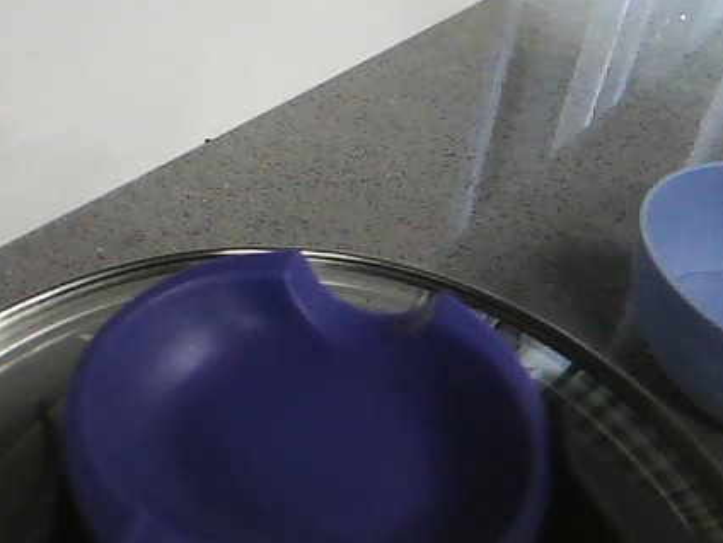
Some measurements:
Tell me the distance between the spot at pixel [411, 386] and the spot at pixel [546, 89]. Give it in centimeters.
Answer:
Approx. 50.9cm
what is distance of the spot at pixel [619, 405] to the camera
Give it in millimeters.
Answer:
Approx. 186mm
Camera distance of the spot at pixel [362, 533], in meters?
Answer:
Approx. 0.095m
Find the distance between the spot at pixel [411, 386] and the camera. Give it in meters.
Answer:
Approx. 0.107m
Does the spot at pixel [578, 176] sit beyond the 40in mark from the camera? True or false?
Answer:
False
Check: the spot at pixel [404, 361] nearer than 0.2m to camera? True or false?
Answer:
True
